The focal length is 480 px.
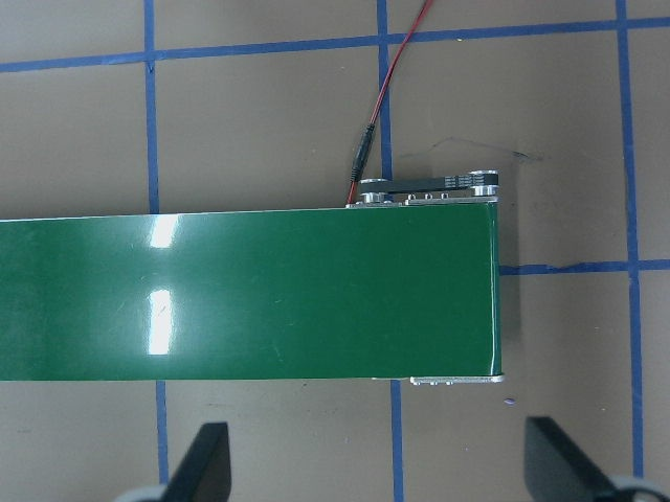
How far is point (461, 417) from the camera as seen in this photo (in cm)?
48.8

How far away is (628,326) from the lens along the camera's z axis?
478mm

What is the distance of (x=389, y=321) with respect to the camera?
42.3 cm

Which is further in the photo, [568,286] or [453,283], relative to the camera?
[568,286]

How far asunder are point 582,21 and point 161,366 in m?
0.52

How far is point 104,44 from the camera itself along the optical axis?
50.4 cm

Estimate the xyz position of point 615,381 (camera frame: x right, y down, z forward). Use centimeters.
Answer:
(27.4, 13.0, 48.0)

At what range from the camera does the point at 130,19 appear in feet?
1.65

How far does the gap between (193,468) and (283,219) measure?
319 mm

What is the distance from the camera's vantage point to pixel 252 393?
500 mm

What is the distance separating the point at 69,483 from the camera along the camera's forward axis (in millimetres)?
512

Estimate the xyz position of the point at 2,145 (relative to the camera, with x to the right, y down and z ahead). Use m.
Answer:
(-0.358, -0.111, 0.512)

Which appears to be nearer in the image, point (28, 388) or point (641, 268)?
point (641, 268)

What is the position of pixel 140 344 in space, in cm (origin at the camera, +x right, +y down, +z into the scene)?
(-17.9, 8.5, 43.6)

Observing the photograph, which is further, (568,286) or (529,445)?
(568,286)

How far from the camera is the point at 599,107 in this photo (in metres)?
0.48

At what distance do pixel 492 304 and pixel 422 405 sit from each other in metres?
0.14

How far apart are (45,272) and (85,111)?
179mm

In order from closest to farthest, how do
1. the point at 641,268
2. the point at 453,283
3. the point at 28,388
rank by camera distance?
the point at 453,283 < the point at 641,268 < the point at 28,388

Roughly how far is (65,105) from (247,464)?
42.2 centimetres

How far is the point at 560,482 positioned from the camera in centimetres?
12.2

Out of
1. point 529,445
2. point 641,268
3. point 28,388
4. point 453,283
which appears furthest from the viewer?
point 28,388

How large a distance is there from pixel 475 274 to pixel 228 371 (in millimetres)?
234
